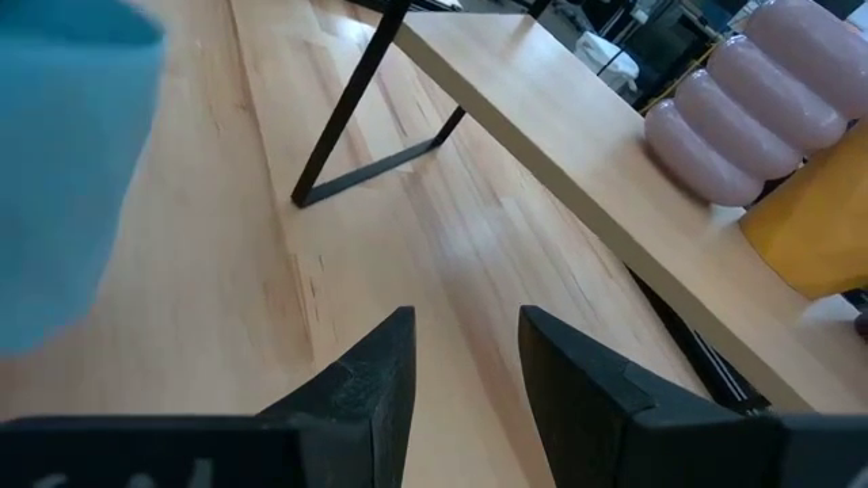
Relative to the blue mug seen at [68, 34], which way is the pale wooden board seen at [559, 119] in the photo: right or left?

Right

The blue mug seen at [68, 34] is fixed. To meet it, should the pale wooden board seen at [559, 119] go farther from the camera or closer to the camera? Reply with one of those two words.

Closer

